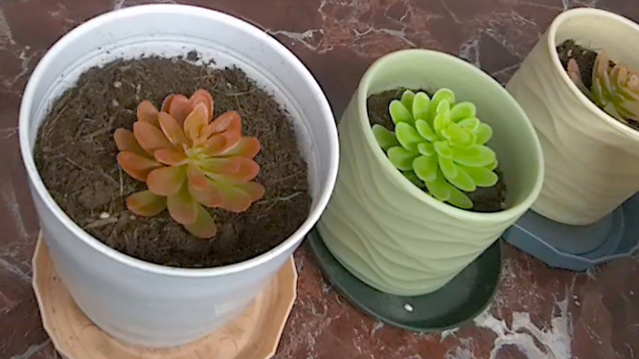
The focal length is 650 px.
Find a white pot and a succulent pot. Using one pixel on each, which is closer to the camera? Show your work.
White pot: at (155, 305), depth ≈ 24.3 cm
Succulent pot: at (398, 237), depth ≈ 32.6 cm
Depths: 24.3 < 32.6
Closer to the camera: white pot
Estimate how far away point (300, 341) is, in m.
0.346
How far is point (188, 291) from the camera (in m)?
0.232
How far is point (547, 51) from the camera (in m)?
0.387
